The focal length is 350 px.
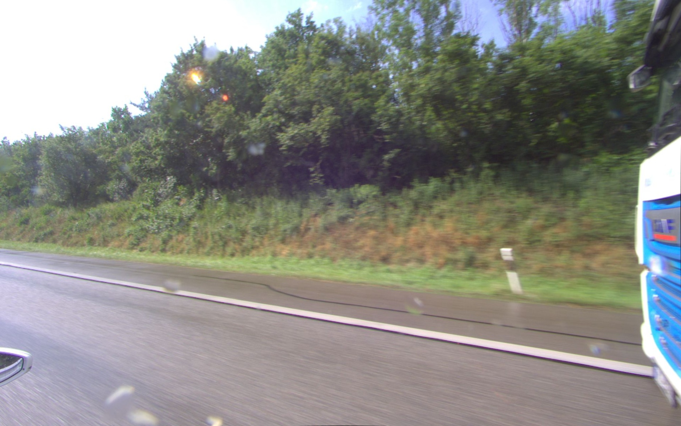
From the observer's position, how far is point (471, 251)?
10528 millimetres

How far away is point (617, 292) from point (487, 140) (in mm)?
8571

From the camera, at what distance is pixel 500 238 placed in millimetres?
10540

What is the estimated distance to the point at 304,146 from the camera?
16.6 metres

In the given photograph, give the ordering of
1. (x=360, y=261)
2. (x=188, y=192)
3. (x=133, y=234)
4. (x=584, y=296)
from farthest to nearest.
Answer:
(x=188, y=192)
(x=133, y=234)
(x=360, y=261)
(x=584, y=296)

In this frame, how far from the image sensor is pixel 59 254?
16.2m

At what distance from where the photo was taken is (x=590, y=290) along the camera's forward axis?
26.5 feet

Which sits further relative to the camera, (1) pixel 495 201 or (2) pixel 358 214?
(2) pixel 358 214

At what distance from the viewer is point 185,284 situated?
8.42 m

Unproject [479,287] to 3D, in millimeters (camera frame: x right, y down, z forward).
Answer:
(3272, 1541, 8228)

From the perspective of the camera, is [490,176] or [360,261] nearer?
[360,261]

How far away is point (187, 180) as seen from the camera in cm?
2487

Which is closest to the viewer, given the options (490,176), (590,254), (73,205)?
(590,254)

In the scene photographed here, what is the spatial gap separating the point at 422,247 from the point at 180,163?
67.5 ft

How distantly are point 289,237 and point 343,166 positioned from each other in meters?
5.29

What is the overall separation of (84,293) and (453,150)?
1640 centimetres

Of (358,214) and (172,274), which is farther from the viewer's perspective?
(358,214)

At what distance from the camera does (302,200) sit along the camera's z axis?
1758cm

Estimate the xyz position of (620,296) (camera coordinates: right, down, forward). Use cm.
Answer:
(584, 154, 727)

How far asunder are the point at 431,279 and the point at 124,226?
21982 millimetres

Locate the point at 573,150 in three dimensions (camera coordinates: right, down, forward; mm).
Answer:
(9891, -2817, 14788)

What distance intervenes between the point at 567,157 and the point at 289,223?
12.6 metres

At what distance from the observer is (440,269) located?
10496 mm
